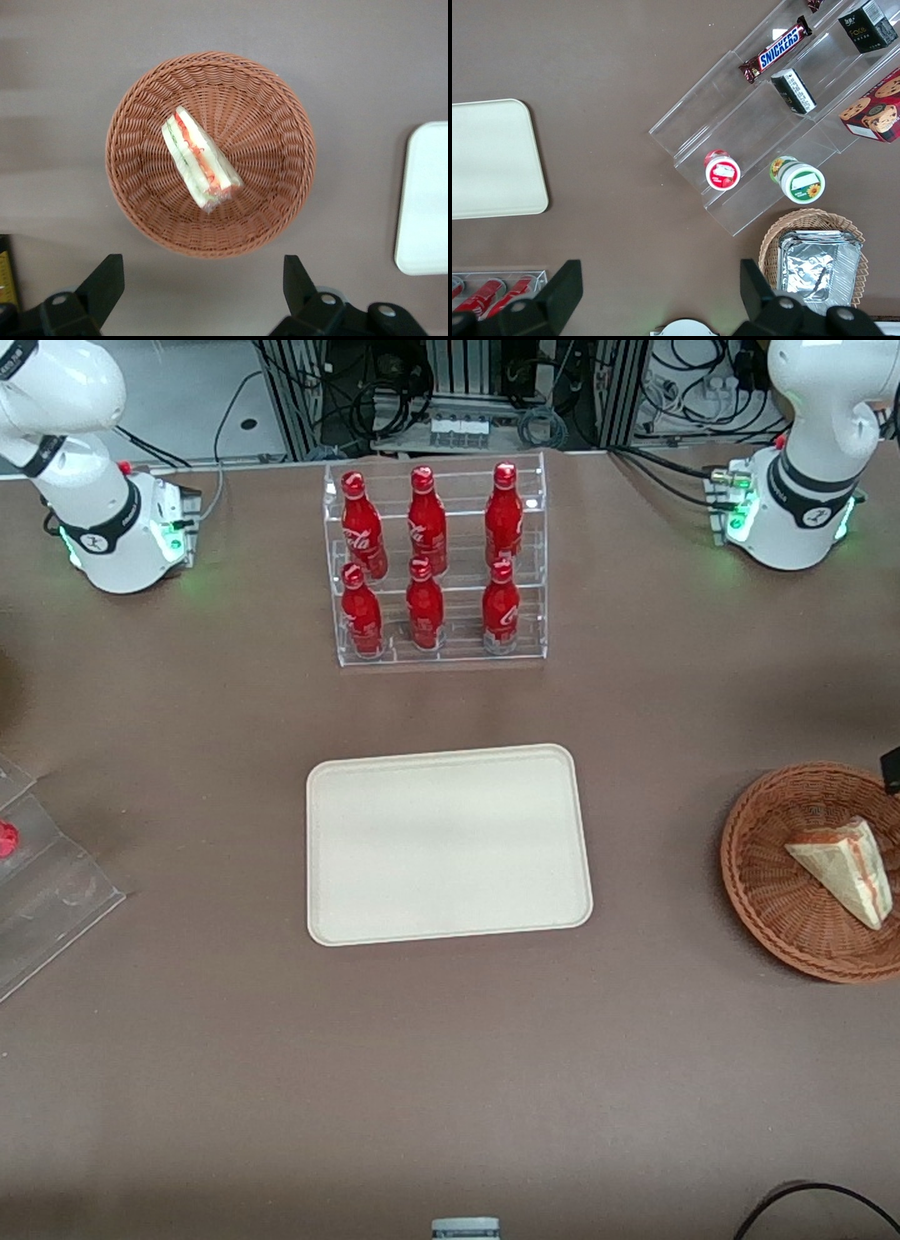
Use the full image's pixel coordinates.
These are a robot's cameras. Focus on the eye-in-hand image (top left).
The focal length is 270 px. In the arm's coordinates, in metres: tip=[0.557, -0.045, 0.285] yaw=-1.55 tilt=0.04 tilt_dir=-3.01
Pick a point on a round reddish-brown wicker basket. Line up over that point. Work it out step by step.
Round reddish-brown wicker basket: pixel (126, 162)
Going straight down, the gripper lands at: (213, 190)
Error right in the image ~ -0.131 m
Error up in the image ~ 0.018 m
Image right, in the arm's axes = (cos(yaw), sin(yaw)) = (cos(-1.55), sin(-1.55)) = (0.021, -1.000)
Image up, in the arm's axes = (-sin(yaw), cos(yaw)) = (1.000, 0.021)
Move = error right * image right + error up * image up = -0.131 * (0.021, -1.000) + 0.018 * (1.000, 0.021) = (0.015, 0.131) m
New position = tip + move = (0.557, -0.045) + (0.015, 0.131) = (0.572, 0.086) m
Length of the move = sqrt(0.015**2 + 0.131**2) = 0.132 m
Lined up to begin with (within 0.02 m)? 0.132 >= 0.02, so no
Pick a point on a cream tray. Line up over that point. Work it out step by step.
Cream tray: pixel (423, 203)
Going straight down, the gripper lands at: (213, 190)
Error right in the image ~ 0.347 m
Error up in the image ~ -0.065 m
Image right, in the arm's axes = (cos(yaw), sin(yaw)) = (cos(-1.55), sin(-1.55)) = (0.021, -1.000)
Image up, in the arm's axes = (-sin(yaw), cos(yaw)) = (1.000, 0.021)
Move = error right * image right + error up * image up = 0.347 * (0.021, -1.000) + (-0.065) * (1.000, 0.021) = (-0.058, -0.348) m
New position = tip + move = (0.557, -0.045) + (-0.058, -0.348) = (0.499, -0.393) m
Length of the move = sqrt((-0.058)**2 + (-0.348)**2) = 0.353 m
Lined up to begin with (within 0.02 m)? 0.353 >= 0.02, so no
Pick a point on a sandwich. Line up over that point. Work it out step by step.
Sandwich: pixel (200, 160)
Going straight down, the gripper lands at: (213, 190)
Error right in the image ~ -0.016 m
Error up in the image ~ 0.029 m
Image right, in the arm's axes = (cos(yaw), sin(yaw)) = (cos(-1.55), sin(-1.55)) = (0.021, -1.000)
Image up, in the arm's axes = (-sin(yaw), cos(yaw)) = (1.000, 0.021)
Move = error right * image right + error up * image up = -0.016 * (0.021, -1.000) + 0.029 * (1.000, 0.021) = (0.029, 0.017) m
New position = tip + move = (0.557, -0.045) + (0.029, 0.017) = (0.586, -0.028) m
Length of the move = sqrt(0.029**2 + 0.017**2) = 0.034 m
Lined up to begin with (within 0.02 m)? 0.034 >= 0.02, so no
